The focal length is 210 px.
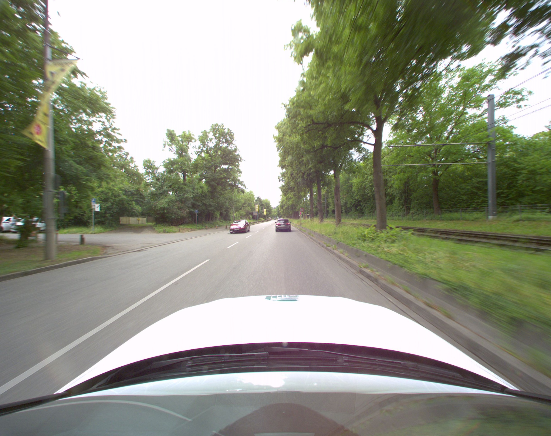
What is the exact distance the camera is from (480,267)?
394 centimetres

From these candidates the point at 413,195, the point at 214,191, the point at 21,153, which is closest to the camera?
the point at 21,153

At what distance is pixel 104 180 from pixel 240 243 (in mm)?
8998

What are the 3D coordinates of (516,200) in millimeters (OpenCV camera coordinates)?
(20944, -1454, 18214)

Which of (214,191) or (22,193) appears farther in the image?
(214,191)

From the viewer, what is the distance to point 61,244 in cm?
1349

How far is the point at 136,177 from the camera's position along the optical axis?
1731 inches

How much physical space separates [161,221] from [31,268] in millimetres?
21963

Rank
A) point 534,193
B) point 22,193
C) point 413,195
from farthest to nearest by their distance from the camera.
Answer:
point 413,195, point 534,193, point 22,193

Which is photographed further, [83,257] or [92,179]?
[92,179]

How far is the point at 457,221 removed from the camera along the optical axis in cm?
2050

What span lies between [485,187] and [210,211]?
33169 millimetres

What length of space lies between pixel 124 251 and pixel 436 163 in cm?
2831

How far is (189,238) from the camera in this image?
17662 millimetres

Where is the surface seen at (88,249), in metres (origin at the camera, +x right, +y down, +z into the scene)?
(-10.57, 1.78, 11.42)

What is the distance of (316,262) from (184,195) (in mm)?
27346

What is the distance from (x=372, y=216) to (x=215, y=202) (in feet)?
99.2

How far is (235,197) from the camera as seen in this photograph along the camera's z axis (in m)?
51.1

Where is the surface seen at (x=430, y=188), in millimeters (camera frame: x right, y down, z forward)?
(20097, -3738, 27452)

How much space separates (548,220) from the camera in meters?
13.8

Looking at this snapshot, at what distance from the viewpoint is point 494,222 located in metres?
16.8

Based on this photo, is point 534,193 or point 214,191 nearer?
point 534,193

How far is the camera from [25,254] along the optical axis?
8.84 meters
